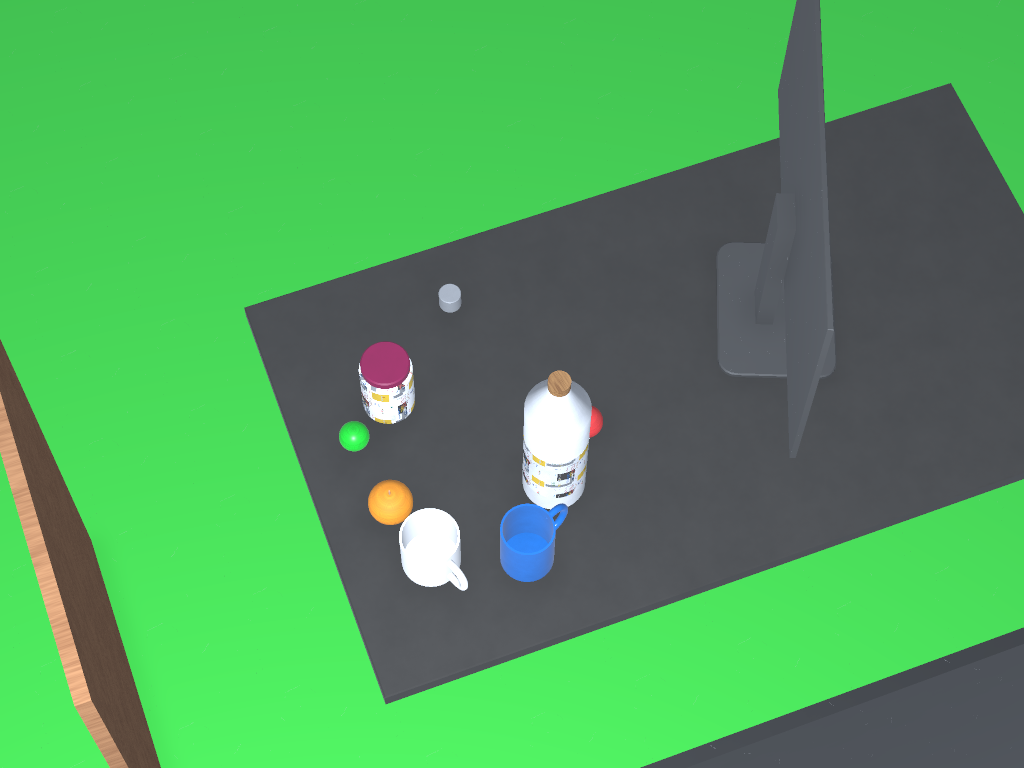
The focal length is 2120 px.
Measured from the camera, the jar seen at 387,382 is 2.89 metres away.
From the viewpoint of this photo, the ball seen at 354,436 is 2.95 metres away.
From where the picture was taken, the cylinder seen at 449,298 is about 3.06 metres away.
